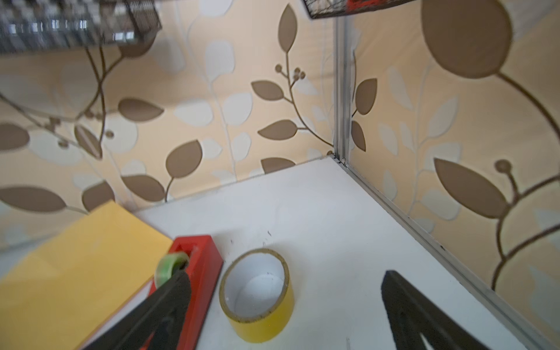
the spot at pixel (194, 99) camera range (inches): 17.9
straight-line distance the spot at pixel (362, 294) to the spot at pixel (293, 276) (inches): 3.8
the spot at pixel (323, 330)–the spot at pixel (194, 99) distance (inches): 18.8
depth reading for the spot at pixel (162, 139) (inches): 18.5
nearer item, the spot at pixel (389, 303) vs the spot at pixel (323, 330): spot at pixel (389, 303)
